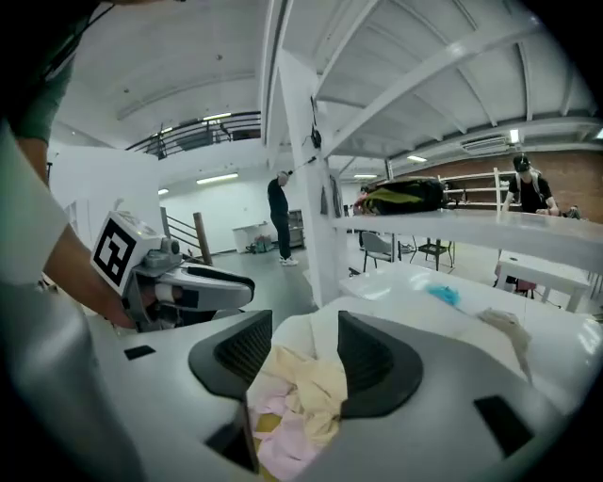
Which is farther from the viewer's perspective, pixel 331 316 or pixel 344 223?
pixel 344 223

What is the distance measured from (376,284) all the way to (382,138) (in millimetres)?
828

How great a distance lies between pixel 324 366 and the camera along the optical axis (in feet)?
1.331

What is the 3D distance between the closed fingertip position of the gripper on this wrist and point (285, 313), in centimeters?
115.8

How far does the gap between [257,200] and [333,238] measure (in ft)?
12.736

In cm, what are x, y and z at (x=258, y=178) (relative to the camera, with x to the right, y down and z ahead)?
(-138.2, -202.4, 411.4)

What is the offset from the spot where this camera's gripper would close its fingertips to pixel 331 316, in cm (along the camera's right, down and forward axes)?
(10.9, 21.3, 36.8)

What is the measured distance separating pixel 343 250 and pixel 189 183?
4.928 metres

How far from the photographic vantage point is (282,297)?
1.378 m

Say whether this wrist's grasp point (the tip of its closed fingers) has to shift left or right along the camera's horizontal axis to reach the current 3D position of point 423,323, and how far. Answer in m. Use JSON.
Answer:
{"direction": "right", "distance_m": 0.281}

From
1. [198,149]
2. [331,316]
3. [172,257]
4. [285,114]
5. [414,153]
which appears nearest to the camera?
[172,257]

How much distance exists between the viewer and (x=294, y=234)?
4597 mm

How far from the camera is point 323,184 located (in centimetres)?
86.1

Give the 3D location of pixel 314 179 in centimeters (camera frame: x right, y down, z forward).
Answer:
(7.2, -40.8, 86.1)

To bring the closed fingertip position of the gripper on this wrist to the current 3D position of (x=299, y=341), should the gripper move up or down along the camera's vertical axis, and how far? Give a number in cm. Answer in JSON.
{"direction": "down", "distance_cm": 31.7}

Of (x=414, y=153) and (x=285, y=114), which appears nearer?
(x=414, y=153)

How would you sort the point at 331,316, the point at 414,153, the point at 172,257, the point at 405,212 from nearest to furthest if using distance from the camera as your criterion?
the point at 172,257
the point at 331,316
the point at 405,212
the point at 414,153

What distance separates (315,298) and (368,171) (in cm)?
601.6

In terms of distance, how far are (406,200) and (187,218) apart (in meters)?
5.074

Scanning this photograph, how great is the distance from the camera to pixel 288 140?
291.0 cm

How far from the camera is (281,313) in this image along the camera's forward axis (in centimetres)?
111.9

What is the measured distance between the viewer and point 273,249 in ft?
12.624

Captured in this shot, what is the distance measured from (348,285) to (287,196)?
160.61 inches

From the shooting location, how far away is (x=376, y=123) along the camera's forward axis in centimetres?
45.3

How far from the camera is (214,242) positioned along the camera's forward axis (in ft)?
13.122

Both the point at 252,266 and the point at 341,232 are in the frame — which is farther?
the point at 252,266

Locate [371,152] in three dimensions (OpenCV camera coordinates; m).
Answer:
(0.456, -0.599, 0.799)
